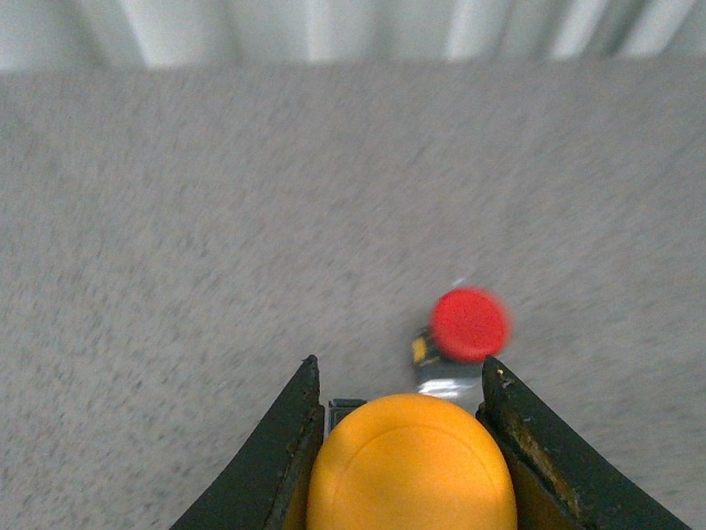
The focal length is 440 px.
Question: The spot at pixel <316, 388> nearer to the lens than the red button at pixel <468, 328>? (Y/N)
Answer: Y

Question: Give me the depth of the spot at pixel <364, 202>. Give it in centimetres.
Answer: The camera sees the spot at pixel <364, 202> at a depth of 34.1 cm.

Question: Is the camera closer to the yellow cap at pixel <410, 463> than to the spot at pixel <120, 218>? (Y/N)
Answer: Y

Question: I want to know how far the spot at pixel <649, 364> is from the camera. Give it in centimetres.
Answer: From the viewpoint of this photo, the spot at pixel <649, 364> is 27.7 cm away.

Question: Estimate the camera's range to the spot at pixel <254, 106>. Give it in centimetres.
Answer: Looking through the camera, the spot at pixel <254, 106> is about 39.8 cm away.

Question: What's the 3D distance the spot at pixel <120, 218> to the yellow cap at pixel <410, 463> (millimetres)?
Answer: The segment joining the spot at pixel <120, 218> and the yellow cap at pixel <410, 463> has a length of 321 mm.

